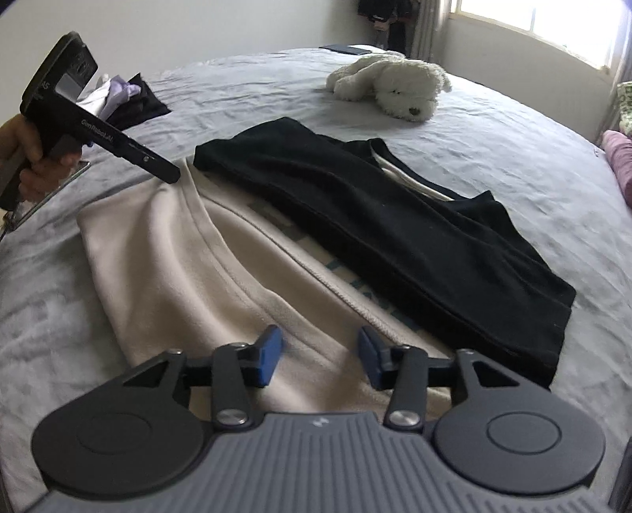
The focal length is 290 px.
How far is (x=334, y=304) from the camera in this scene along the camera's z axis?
0.161m

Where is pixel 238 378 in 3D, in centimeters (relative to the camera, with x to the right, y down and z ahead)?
(-2.1, 3.1, 7.1)

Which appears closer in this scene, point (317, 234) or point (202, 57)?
point (317, 234)

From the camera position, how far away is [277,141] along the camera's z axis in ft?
1.007

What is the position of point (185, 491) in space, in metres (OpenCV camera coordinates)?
(-0.022, 0.038, 0.034)

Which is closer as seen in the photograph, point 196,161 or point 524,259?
point 524,259

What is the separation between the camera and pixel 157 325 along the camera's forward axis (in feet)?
0.480

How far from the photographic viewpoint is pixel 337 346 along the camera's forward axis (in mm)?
144

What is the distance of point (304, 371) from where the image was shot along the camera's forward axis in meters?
0.136

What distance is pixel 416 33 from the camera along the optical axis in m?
1.786

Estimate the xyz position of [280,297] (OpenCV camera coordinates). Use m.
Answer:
(-0.021, 0.020, 0.162)

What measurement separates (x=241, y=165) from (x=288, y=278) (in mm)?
159

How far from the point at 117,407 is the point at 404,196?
0.262m

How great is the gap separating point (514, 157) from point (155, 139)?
0.596 metres

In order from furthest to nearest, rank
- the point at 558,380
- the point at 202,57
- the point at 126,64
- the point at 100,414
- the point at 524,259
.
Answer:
the point at 202,57 > the point at 126,64 > the point at 524,259 > the point at 558,380 > the point at 100,414

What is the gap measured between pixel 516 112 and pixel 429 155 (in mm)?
749

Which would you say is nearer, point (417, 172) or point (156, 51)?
point (417, 172)

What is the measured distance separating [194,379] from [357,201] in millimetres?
200

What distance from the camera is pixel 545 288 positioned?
19.1cm

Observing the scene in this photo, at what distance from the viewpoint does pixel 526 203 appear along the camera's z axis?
304 millimetres

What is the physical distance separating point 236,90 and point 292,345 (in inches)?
24.34

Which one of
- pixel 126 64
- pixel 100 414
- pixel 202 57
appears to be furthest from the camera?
pixel 202 57

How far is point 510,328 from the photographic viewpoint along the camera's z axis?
0.512 ft
